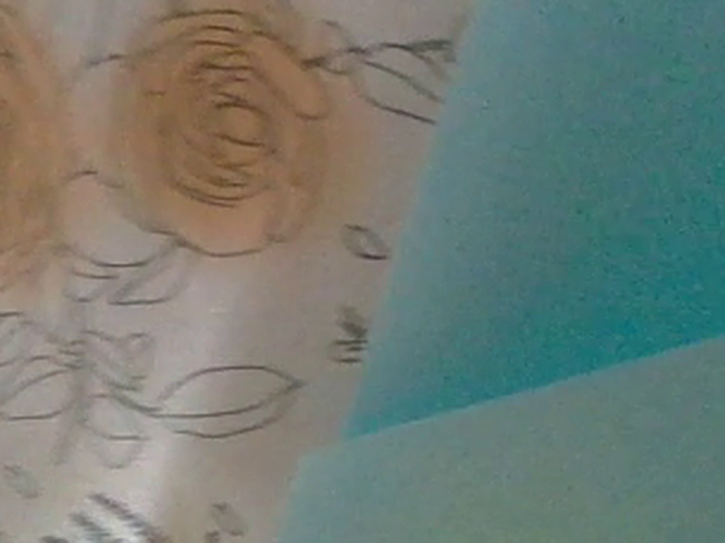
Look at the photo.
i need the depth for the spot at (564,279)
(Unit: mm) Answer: 79
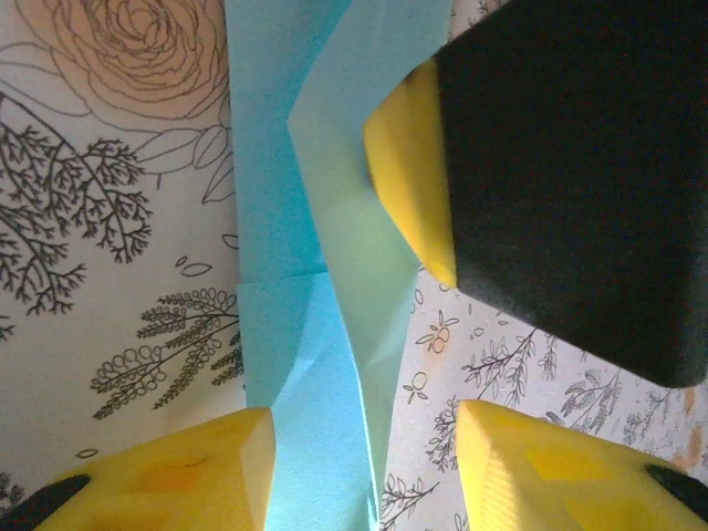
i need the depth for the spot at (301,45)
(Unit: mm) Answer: 104
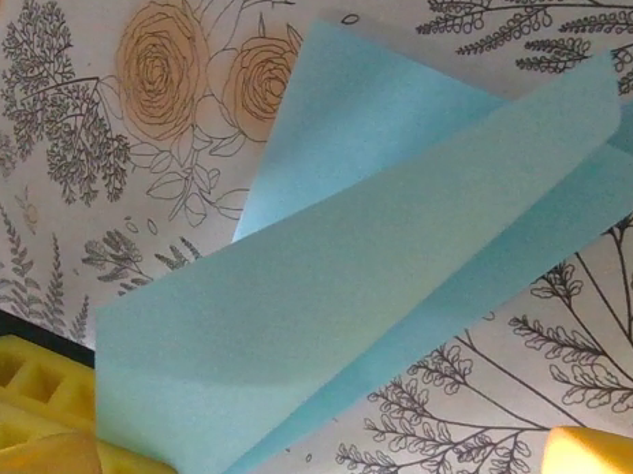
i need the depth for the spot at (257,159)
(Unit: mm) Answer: 141
